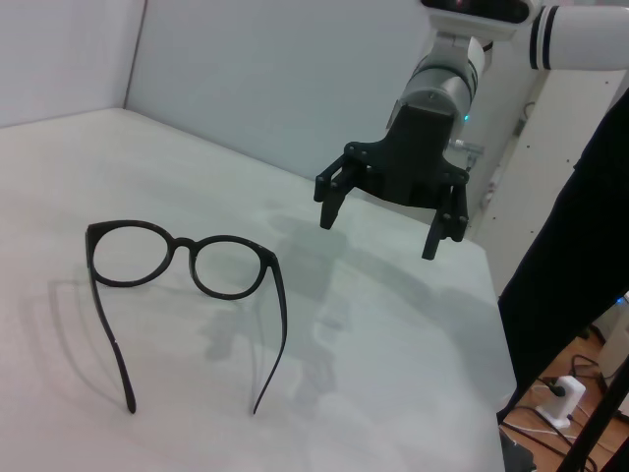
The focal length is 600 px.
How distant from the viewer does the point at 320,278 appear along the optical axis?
1.947 feet

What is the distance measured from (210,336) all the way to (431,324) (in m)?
0.237

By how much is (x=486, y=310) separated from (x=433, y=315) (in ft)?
0.293

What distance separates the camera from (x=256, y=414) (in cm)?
37.6

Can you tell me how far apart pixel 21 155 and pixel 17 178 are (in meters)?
0.066

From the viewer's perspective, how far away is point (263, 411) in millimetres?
380

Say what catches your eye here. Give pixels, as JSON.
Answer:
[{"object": "glasses", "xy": [183, 242]}]

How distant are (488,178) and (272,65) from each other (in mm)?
1329

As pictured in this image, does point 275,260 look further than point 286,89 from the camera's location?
No

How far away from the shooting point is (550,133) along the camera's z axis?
6.074 ft

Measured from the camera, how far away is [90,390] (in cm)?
34.9

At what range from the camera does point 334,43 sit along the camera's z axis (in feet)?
2.740

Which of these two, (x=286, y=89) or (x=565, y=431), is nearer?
(x=286, y=89)

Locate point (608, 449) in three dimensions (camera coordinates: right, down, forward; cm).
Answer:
(88.3, 62.1, 177.4)

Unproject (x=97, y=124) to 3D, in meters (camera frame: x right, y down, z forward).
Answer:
(-0.286, -0.155, 0.819)

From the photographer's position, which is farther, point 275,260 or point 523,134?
point 523,134

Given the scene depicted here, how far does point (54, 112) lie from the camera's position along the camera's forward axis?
0.763 meters

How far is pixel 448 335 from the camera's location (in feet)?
1.859
